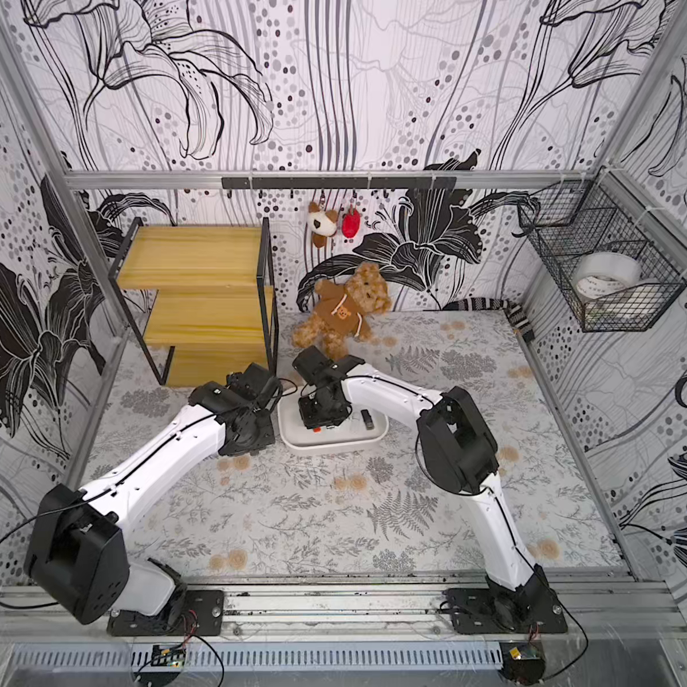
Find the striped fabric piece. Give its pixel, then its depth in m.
(515, 311), 1.234 m
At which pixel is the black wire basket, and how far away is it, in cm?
(618, 265), 73.9 cm
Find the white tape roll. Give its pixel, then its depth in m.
(602, 272), 0.735 m
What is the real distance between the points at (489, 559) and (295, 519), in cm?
37.3
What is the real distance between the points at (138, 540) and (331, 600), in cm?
39.8
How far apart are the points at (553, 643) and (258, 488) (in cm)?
59.5
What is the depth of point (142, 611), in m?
0.604
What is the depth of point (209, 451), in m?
0.548
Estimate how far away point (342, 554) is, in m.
0.820
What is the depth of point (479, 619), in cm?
74.0
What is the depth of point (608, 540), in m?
0.830
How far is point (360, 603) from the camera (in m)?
0.766
